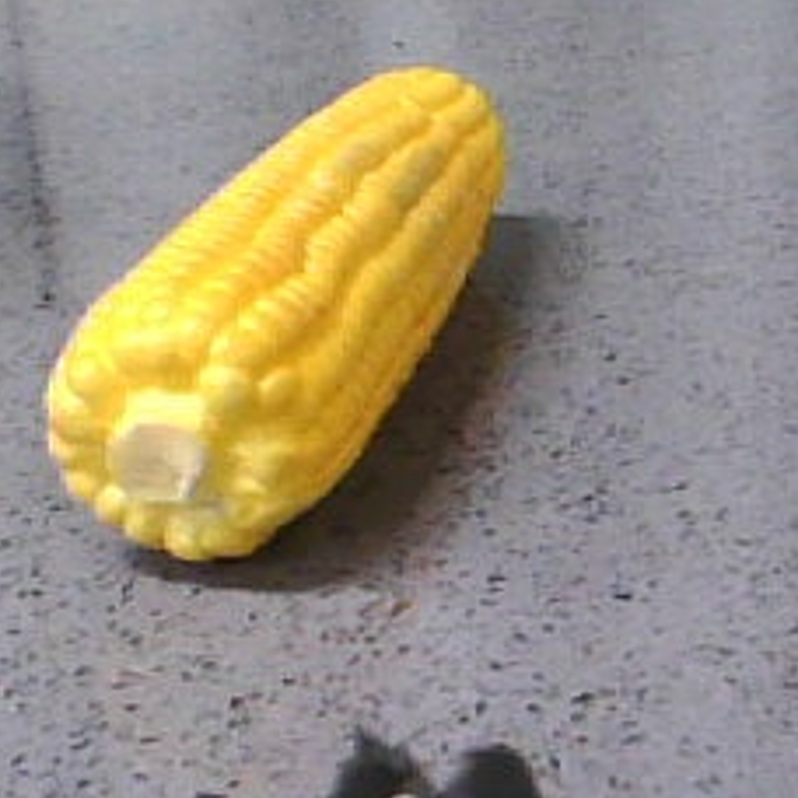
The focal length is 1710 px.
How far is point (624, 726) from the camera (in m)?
0.241
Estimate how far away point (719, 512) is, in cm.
28.9
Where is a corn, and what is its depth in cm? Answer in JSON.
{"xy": [229, 379], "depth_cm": 25.4}
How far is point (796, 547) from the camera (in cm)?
27.9
